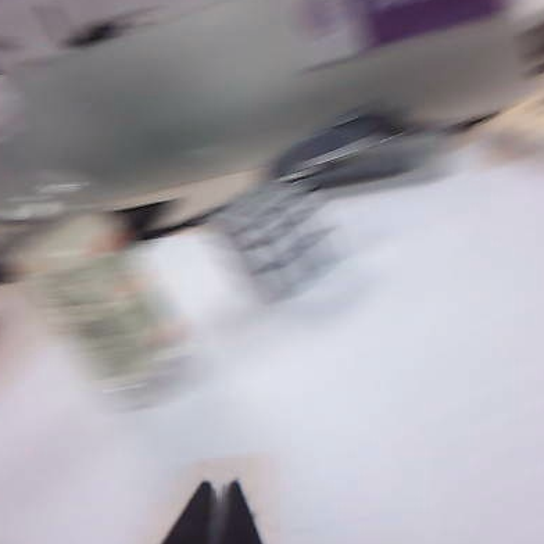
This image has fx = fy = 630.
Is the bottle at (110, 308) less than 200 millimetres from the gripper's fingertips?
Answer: no
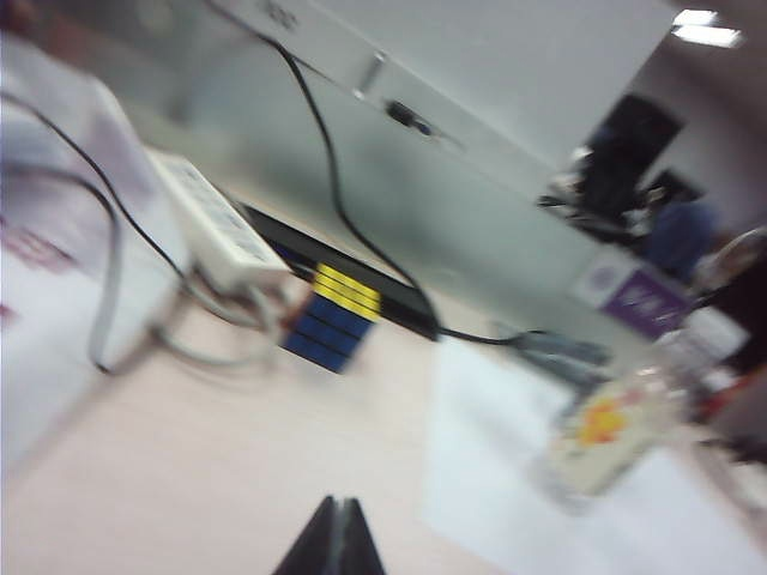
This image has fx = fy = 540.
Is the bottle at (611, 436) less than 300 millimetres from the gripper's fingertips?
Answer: no
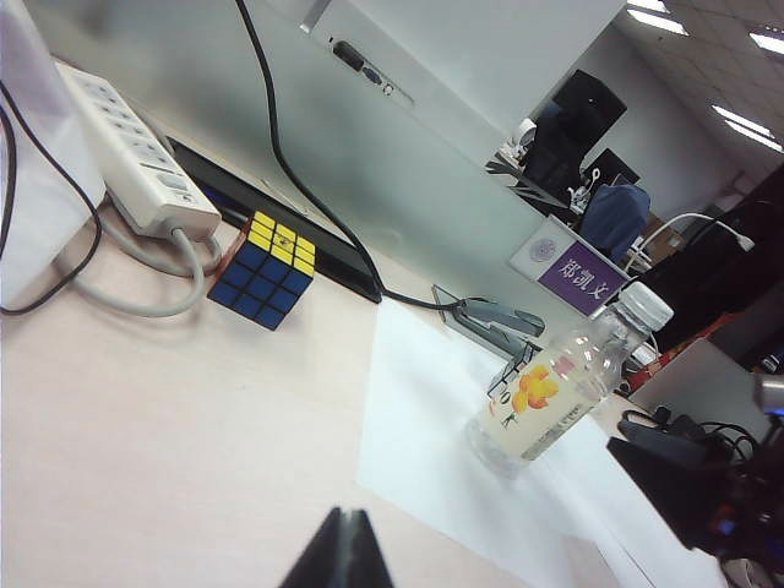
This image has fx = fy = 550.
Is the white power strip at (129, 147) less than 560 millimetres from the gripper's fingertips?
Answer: yes
